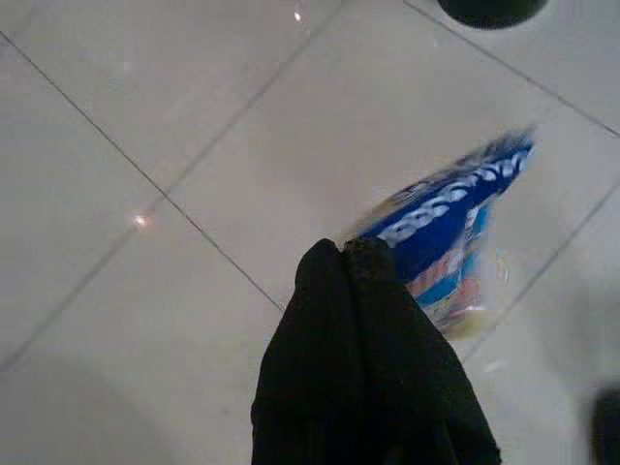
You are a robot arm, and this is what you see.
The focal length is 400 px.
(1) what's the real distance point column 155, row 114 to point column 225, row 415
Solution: Roughly 0.583 meters.
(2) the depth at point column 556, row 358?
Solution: 0.545 meters.
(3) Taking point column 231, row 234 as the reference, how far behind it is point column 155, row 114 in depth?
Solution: By about 0.118 meters.
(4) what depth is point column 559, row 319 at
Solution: Approximately 0.556 meters.
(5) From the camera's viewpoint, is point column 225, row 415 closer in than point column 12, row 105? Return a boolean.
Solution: true
